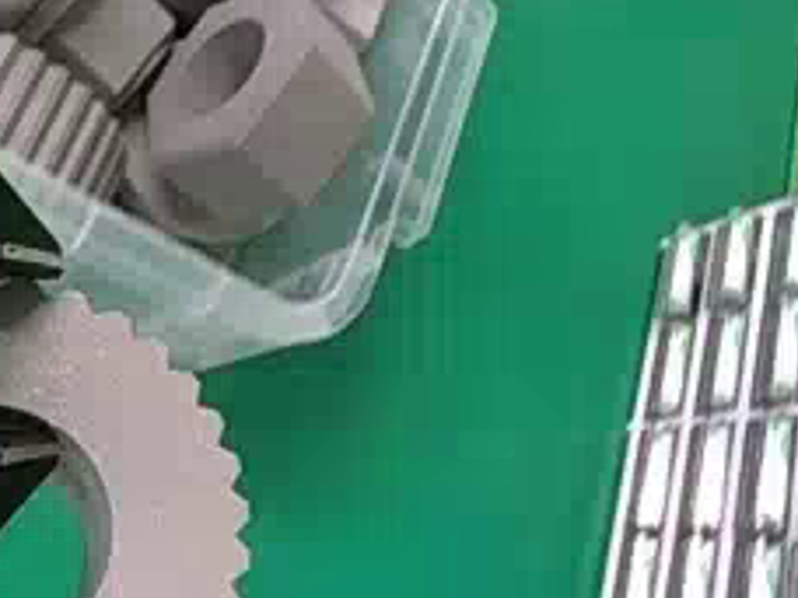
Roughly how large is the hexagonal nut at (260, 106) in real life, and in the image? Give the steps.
Actual size ≈ 9.1 cm
Opposite edges: (189, 193), (329, 23)
Size in the image = √((329 - 189)² + (193 - 23)²) = 220 px
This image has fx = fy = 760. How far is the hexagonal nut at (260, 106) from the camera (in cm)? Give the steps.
Depth = focal length × actual size / size in the image = 760 × 9.1 / 220 = 31.4 cm
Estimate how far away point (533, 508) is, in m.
0.504
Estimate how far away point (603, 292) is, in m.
0.572
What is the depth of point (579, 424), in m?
0.537
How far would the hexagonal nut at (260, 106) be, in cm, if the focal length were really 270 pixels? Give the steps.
Depth = focal length × actual size / size in the image = 270 × 9.1 / 220 = 11.2 cm
